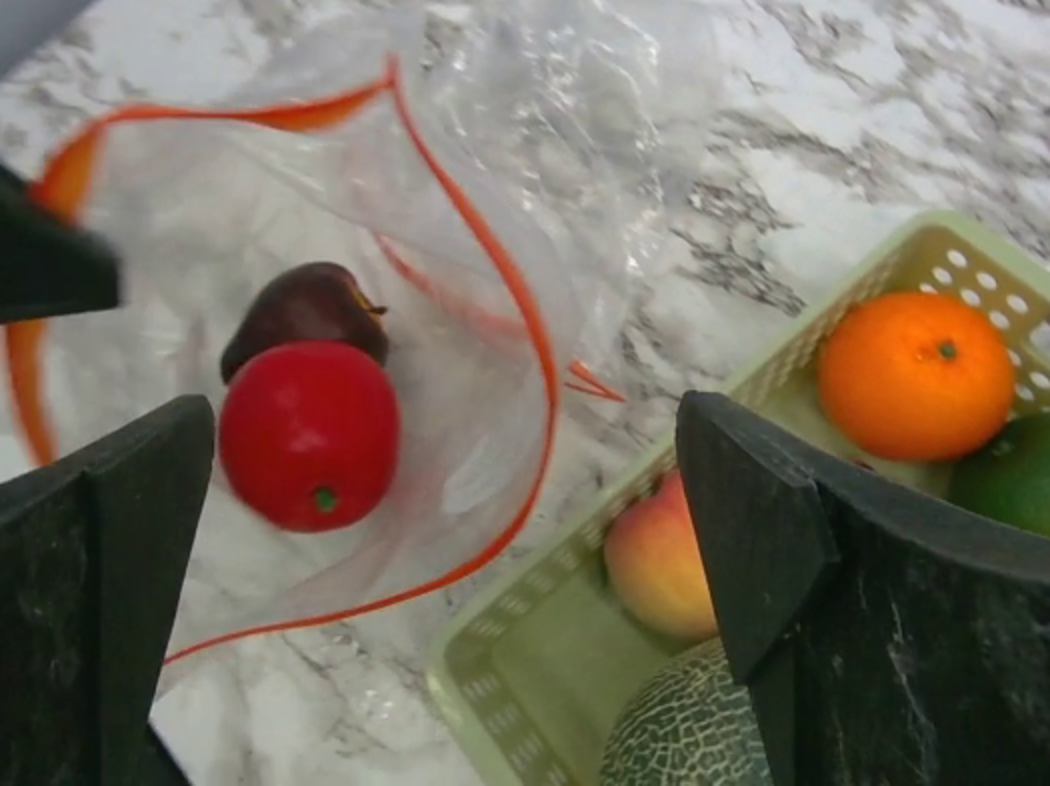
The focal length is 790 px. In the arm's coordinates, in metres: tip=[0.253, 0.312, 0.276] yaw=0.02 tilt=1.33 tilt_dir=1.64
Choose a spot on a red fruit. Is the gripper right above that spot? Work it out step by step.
Red fruit: at (309, 421)
Where the gripper would land: (538, 549)
Gap right in the image ~ -0.079 m
Gap up in the image ~ 0.042 m
Image right, in the arm's axes = (cos(yaw), sin(yaw)) = (cos(0.02), sin(0.02)) = (1.000, 0.020)
Image up, in the arm's axes = (-sin(yaw), cos(yaw)) = (-0.020, 1.000)
Move = gap right * image right + gap up * image up = -0.079 * (1.000, 0.020) + 0.042 * (-0.020, 1.000) = (-0.080, 0.040) m
Goal = tip + move = (0.253, 0.312) + (-0.080, 0.040) = (0.173, 0.352) m
Distance to move = sqrt((-0.080)**2 + 0.040**2) = 0.089 m
Lined up (within 0.02 m)? 0.089 >= 0.02, so no
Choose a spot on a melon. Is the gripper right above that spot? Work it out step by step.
Melon: at (687, 731)
Where the gripper would land: (538, 549)
Gap right in the image ~ 0.049 m
Gap up in the image ~ -0.063 m
Image right, in the arm's axes = (cos(yaw), sin(yaw)) = (cos(0.02), sin(0.02)) = (1.000, 0.020)
Image up, in the arm's axes = (-sin(yaw), cos(yaw)) = (-0.020, 1.000)
Move = gap right * image right + gap up * image up = 0.049 * (1.000, 0.020) + (-0.063) * (-0.020, 1.000) = (0.050, -0.062) m
Goal = tip + move = (0.253, 0.312) + (0.050, -0.062) = (0.303, 0.250) m
Distance to move = sqrt(0.050**2 + (-0.062)**2) = 0.080 m
Lined up (within 0.02 m)? 0.080 >= 0.02, so no
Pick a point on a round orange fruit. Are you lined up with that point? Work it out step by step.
Round orange fruit: at (913, 365)
Where the gripper would land: (538, 549)
Gap right in the image ~ 0.155 m
Gap up in the image ~ 0.066 m
Image right, in the arm's axes = (cos(yaw), sin(yaw)) = (cos(0.02), sin(0.02)) = (1.000, 0.020)
Image up, in the arm's axes = (-sin(yaw), cos(yaw)) = (-0.020, 1.000)
Move = gap right * image right + gap up * image up = 0.155 * (1.000, 0.020) + 0.066 * (-0.020, 1.000) = (0.154, 0.069) m
Goal = tip + move = (0.253, 0.312) + (0.154, 0.069) = (0.407, 0.381) m
Distance to move = sqrt(0.154**2 + 0.069**2) = 0.169 m
Lined up (within 0.02 m)? 0.169 >= 0.02, so no
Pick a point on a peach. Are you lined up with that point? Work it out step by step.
Peach: at (651, 545)
Where the gripper would land: (538, 549)
Gap right in the image ~ 0.044 m
Gap up in the image ~ 0.002 m
Image right, in the arm's axes = (cos(yaw), sin(yaw)) = (cos(0.02), sin(0.02)) = (1.000, 0.020)
Image up, in the arm's axes = (-sin(yaw), cos(yaw)) = (-0.020, 1.000)
Move = gap right * image right + gap up * image up = 0.044 * (1.000, 0.020) + 0.002 * (-0.020, 1.000) = (0.044, 0.003) m
Goal = tip + move = (0.253, 0.312) + (0.044, 0.003) = (0.297, 0.315) m
Distance to move = sqrt(0.044**2 + 0.003**2) = 0.044 m
Lined up (within 0.02 m)? 0.044 >= 0.02, so no
